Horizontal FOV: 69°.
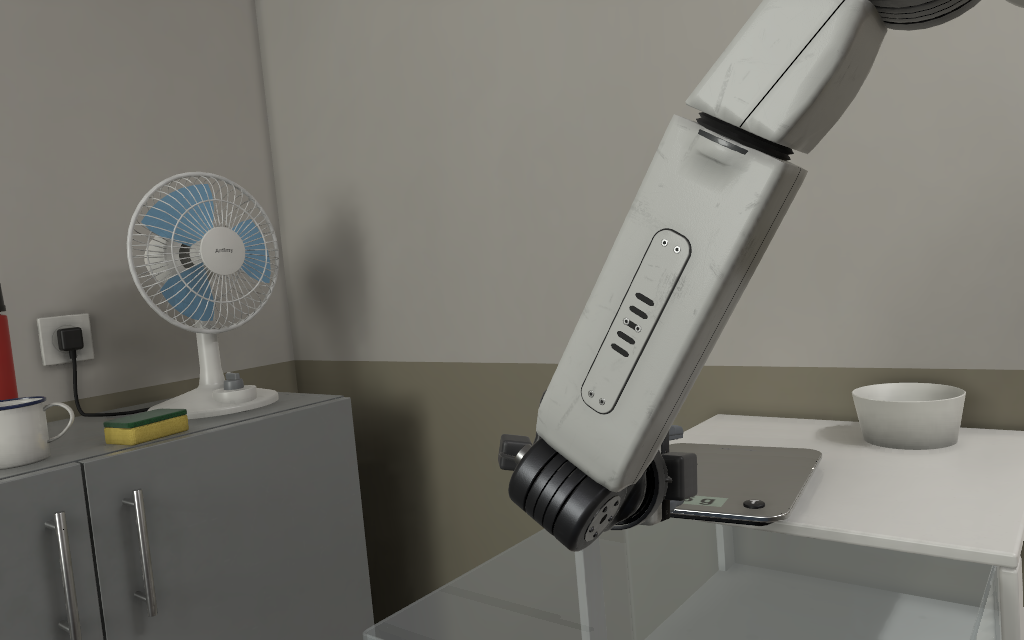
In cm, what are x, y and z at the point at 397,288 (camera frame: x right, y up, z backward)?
(-22.5, 6.2, -147.2)

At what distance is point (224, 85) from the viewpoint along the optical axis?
1.59 metres

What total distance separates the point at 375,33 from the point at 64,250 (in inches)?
27.17

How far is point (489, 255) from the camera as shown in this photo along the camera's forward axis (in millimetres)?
1320

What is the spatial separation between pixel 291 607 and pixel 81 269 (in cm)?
71.5

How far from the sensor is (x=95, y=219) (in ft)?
4.51

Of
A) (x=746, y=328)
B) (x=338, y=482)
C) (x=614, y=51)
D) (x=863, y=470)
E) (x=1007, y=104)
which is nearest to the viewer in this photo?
(x=863, y=470)

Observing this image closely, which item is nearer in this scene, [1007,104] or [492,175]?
[1007,104]

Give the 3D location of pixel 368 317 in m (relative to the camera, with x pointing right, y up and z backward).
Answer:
(-0.294, 0.005, -1.534)

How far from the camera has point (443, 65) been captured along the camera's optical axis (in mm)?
1336

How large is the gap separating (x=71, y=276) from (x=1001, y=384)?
56.89 inches

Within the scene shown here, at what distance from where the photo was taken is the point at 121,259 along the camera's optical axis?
55.54 inches

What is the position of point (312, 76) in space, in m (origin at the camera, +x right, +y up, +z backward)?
(-0.415, 0.507, -1.558)

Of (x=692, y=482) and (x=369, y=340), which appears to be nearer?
(x=692, y=482)

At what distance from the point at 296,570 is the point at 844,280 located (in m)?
0.93

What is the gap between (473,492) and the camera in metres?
1.41

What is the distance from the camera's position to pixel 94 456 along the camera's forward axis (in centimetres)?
98.6

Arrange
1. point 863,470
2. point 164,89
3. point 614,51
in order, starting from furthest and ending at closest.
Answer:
point 164,89 → point 614,51 → point 863,470

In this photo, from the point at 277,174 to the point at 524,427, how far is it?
0.83 metres

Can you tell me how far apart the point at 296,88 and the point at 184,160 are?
27.7 centimetres

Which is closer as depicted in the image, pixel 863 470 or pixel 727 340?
pixel 863 470

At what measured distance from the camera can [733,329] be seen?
41.76 inches

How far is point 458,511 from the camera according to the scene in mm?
1437
